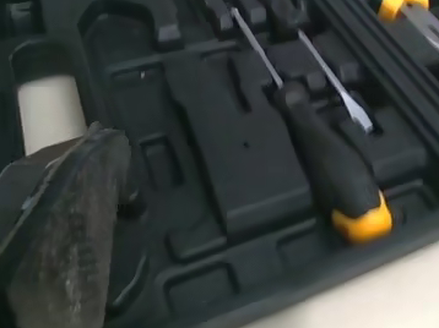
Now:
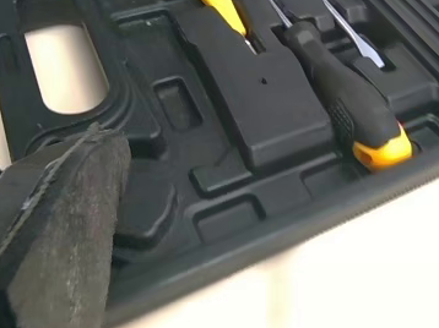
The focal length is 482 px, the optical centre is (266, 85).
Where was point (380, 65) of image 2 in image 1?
[369, 127]
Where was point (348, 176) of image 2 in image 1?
[327, 247]
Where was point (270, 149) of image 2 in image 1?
[246, 216]
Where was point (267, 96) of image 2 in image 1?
[250, 158]
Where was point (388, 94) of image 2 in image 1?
[373, 160]
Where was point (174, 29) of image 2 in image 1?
[165, 85]
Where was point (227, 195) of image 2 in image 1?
[201, 261]
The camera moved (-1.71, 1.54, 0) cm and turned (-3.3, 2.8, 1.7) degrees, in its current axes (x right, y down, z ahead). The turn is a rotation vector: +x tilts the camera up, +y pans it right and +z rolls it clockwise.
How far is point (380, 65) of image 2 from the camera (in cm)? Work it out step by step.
In image 1: (369, 127)
Lens distortion: small
With the camera's turn undone = (369, 127) rotated by (3.3, -2.8, -1.7) degrees = (345, 96)
Shift in x = 345 - 380 = -35 px
Pixels from centre = 345 - 266 = 79 px
Depth = (focal length * move right - pixels from centre * move ahead) / shift = (482 * (-1.71) - 79 * 0) / (-35) = (-824.22 - 0) / (-35) = -824.22 / (-35) = 23.5 cm
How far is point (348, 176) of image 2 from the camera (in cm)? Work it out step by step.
In image 1: (327, 247)
Lens distortion: small
With the camera's turn undone = (327, 247) rotated by (3.3, -2.8, -1.7) degrees = (307, 214)
Shift in x = 307 - 348 = -41 px
Pixels from centre = 307 - 266 = 41 px
Depth = (focal length * move right - pixels from centre * move ahead) / shift = (482 * (-1.71) - 41 * 0) / (-41) = (-824.22 - 0) / (-41) = -824.22 / (-41) = 20.1 cm
